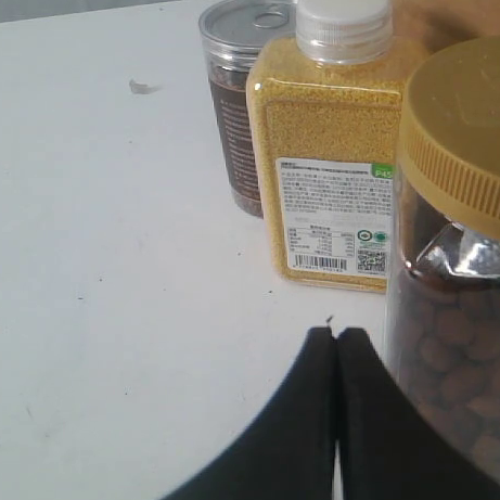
Q1. The bottle at (325, 87): still ahead of the fingertips after they advance 0.075 m in the direction they face?
a: No b: Yes
A1. b

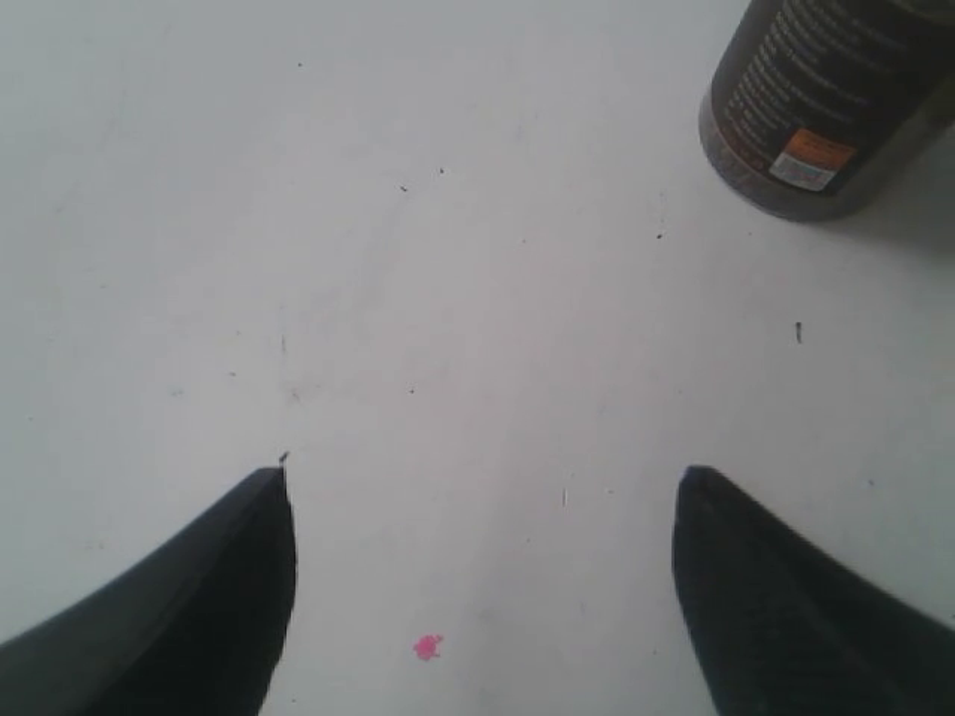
Q2. The bottle: still ahead of the fingertips after they advance 0.06 m in the direction they face?
a: Yes b: No
A2. a

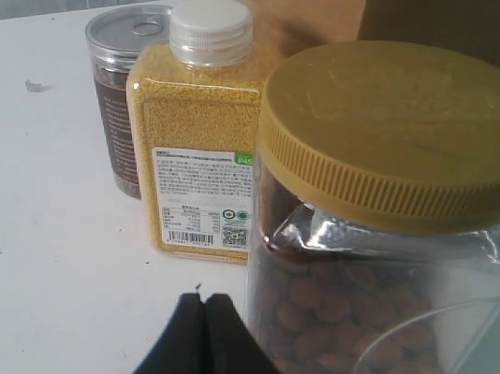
Q3. The cap at (212, 30): still ahead of the fingertips after they advance 0.21 m in the direction they face?
a: No b: Yes
A3. a

